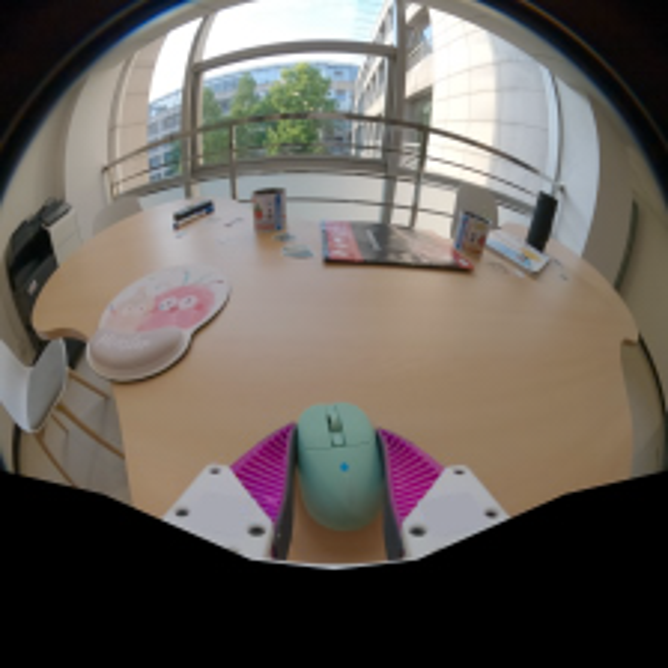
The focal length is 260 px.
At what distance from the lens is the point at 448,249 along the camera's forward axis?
48.8 centimetres

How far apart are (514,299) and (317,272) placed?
345 millimetres

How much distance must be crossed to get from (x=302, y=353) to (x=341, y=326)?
0.195ft

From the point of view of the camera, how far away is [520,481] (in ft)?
0.517

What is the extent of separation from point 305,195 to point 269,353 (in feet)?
5.685

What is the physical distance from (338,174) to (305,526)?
1.890m

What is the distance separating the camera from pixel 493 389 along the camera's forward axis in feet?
0.782

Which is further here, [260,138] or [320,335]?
[260,138]

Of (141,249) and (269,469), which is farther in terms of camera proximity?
(141,249)

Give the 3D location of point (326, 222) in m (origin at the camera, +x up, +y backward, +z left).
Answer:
(0.248, -0.548, 0.018)

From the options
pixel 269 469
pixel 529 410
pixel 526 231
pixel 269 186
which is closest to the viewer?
pixel 269 469

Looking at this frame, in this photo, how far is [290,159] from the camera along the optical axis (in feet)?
4.978

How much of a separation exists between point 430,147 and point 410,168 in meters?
0.239

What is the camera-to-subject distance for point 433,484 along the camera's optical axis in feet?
0.286

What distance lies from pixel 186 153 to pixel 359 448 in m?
2.188

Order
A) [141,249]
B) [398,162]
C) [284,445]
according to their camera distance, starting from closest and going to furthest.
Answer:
[284,445] < [141,249] < [398,162]

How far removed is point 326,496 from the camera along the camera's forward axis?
0.112 meters

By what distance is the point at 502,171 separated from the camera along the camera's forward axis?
143.8 centimetres

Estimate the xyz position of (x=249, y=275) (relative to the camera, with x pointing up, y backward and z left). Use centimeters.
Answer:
(8.7, -37.5, 13.0)

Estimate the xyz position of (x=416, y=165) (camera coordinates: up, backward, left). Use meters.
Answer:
(1.162, -1.471, -0.565)

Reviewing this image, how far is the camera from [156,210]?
777 millimetres

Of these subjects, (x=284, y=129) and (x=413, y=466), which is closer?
(x=413, y=466)

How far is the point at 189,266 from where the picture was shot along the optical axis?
38.8cm
